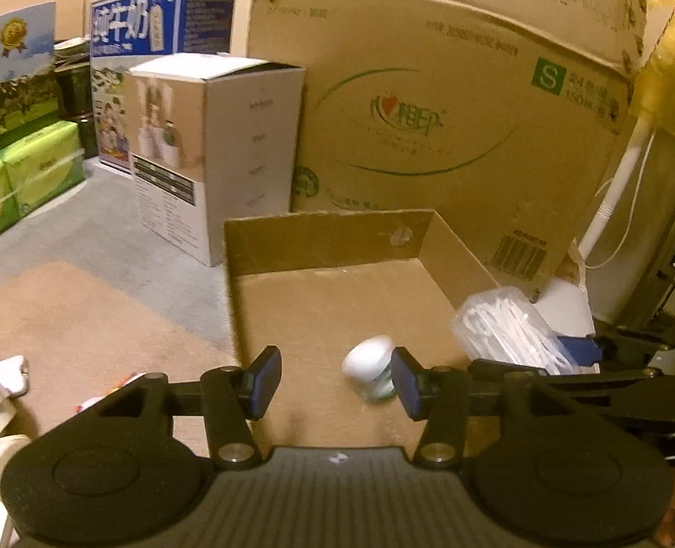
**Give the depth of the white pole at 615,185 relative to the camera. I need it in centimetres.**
58.9

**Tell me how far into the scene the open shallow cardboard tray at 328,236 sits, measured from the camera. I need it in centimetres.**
31.8

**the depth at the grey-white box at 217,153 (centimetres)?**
26.1

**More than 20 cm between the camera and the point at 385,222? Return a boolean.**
true

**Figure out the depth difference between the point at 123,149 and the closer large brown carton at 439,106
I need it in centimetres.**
13.3

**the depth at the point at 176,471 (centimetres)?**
5.1

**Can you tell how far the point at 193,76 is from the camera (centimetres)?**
21.8

